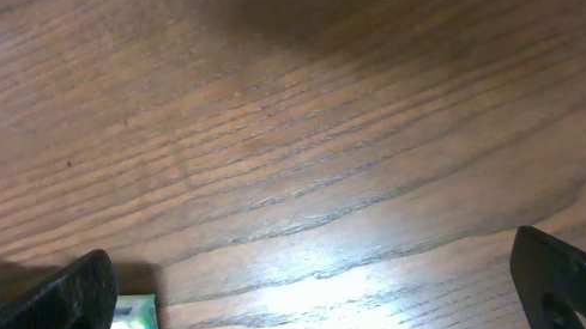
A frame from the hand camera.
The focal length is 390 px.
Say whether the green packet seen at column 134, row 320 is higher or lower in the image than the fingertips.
lower

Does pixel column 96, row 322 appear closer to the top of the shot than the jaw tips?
no

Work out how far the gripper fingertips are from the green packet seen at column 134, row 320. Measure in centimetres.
about 12.5 cm

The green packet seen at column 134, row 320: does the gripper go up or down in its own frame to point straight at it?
down

